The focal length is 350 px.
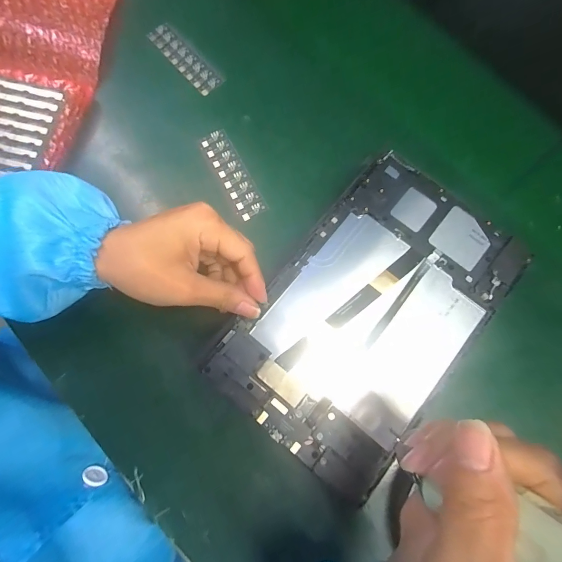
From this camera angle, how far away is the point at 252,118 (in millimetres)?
346

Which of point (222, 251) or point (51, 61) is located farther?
point (51, 61)

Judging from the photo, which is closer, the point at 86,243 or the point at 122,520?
the point at 86,243

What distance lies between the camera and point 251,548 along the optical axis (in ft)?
0.861

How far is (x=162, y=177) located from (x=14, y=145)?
129 mm

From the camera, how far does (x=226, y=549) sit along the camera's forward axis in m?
0.262

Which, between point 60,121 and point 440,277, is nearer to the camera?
point 440,277

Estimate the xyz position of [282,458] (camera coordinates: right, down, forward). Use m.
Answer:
(0.001, 0.139, 0.276)

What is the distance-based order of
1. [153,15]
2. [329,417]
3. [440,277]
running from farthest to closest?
[153,15] > [440,277] > [329,417]

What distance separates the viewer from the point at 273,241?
0.310 meters

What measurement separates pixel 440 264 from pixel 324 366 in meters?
0.124

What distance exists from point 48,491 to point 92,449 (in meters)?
0.058

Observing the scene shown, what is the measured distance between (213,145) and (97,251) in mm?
163

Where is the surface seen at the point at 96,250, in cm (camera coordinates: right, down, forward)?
(-11.7, -1.9, 22.3)

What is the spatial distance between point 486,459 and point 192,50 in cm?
41.1

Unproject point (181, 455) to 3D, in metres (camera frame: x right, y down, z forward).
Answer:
(-0.078, 0.138, 0.277)

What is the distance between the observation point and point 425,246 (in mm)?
286

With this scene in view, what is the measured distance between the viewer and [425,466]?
15.7 cm

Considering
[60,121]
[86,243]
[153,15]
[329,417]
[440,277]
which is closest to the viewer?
[86,243]

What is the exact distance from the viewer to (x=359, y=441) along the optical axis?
25.2cm

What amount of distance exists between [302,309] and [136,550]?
23.9 centimetres

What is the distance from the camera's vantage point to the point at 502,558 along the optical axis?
0.393 ft

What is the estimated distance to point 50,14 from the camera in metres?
0.337
